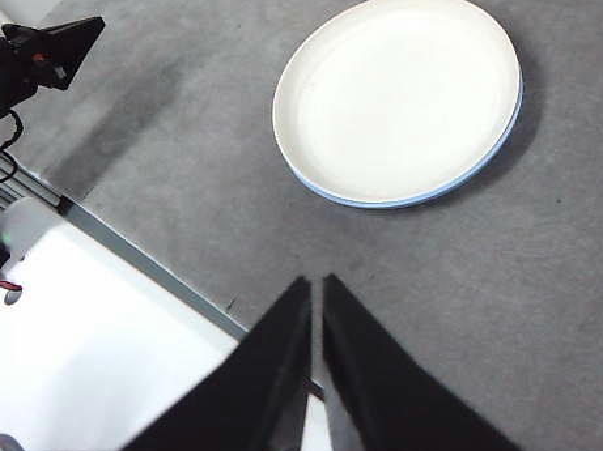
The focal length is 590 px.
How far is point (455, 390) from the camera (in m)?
0.36
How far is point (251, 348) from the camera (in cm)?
9.0
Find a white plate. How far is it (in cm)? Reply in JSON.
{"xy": [398, 100], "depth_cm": 49.1}
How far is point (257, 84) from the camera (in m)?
0.58
